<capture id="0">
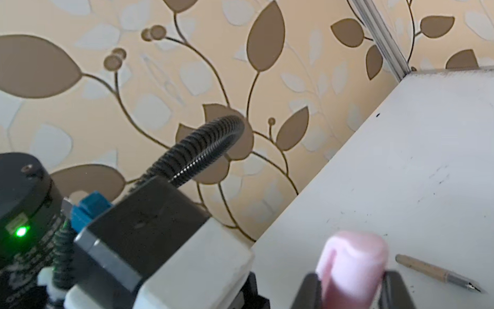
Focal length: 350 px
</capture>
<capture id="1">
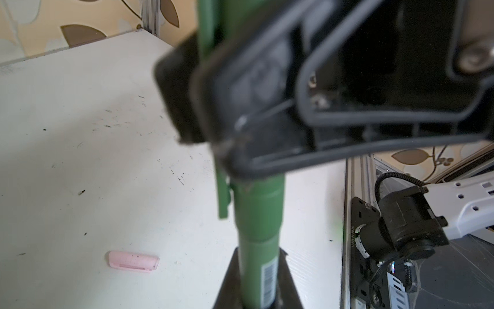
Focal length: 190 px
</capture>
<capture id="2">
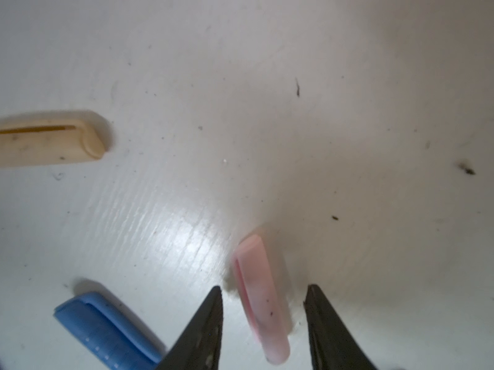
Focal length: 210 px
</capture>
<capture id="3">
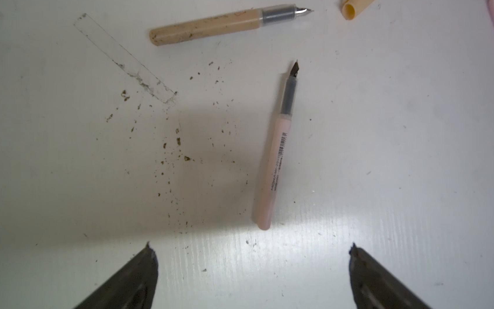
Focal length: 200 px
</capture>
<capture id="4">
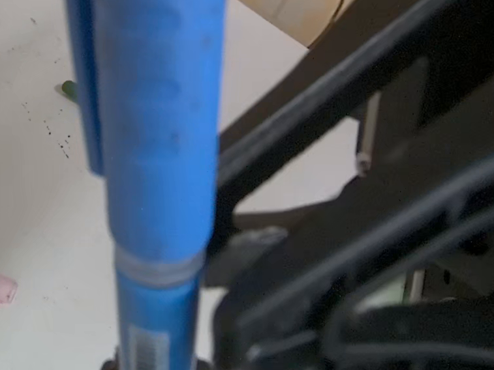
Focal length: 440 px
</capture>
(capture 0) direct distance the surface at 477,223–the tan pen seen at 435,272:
0.08 m
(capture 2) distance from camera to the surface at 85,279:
0.11 m
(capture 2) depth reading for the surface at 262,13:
0.08 m
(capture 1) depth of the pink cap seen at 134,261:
0.26 m
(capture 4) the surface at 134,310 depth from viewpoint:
0.05 m
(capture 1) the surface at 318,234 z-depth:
0.37 m
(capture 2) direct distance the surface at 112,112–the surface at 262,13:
0.07 m
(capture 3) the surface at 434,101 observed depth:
0.16 m
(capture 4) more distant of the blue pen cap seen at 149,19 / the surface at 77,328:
The surface at 77,328
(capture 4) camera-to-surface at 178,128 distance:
0.04 m
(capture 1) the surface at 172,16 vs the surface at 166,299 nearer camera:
The surface at 166,299
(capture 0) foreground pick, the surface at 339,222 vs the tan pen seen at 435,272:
The tan pen seen at 435,272
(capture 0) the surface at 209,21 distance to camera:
0.75 m
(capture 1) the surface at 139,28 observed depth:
0.62 m
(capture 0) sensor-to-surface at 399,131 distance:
0.66 m
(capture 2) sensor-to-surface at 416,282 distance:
0.09 m
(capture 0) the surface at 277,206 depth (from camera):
0.85 m
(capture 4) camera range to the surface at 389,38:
0.09 m
